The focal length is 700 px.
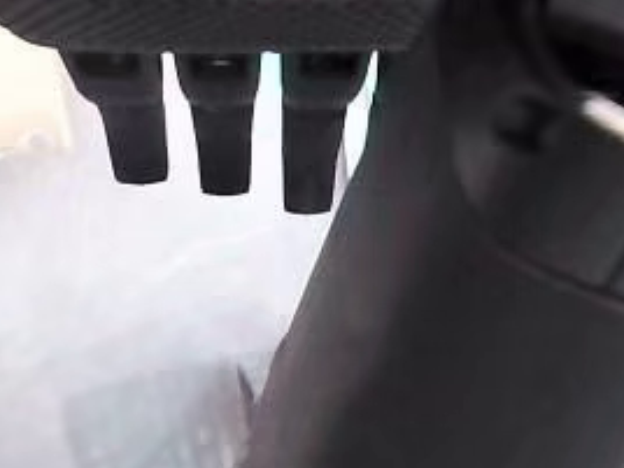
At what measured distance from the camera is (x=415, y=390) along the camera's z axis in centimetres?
6.2

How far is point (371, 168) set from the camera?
0.066 m

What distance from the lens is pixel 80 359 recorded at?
455mm

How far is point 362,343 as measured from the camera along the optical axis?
0.066 m

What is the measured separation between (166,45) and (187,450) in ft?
1.500

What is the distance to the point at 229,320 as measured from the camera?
483 mm

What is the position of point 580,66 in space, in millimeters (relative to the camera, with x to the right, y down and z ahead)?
(19, -12, 52)

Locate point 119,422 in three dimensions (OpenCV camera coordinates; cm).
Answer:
(-13.2, 13.1, 47.1)

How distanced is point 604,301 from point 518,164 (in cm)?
1.2

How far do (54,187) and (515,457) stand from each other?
0.411 metres

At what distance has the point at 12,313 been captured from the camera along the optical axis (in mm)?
436

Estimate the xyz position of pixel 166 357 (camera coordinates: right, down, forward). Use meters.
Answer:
(-0.100, 0.086, 0.473)

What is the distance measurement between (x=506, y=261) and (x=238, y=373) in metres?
0.453

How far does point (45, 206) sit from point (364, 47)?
0.398 m

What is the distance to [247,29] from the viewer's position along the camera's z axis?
72 millimetres

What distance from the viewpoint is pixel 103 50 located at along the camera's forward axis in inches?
2.95

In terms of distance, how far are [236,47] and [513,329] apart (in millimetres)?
42

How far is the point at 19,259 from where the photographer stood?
16.97 inches
